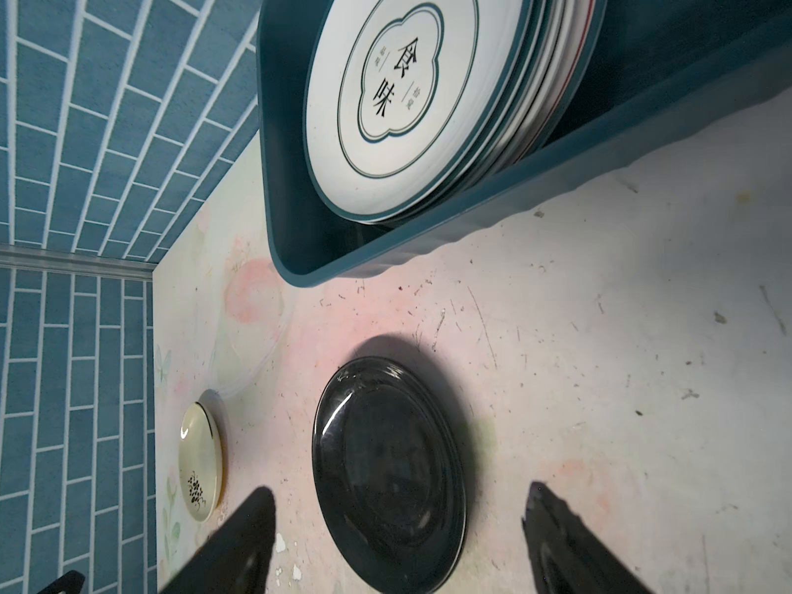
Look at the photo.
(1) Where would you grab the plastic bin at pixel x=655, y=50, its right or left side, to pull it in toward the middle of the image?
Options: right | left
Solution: left
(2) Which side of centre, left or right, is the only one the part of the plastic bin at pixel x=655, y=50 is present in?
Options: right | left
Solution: right
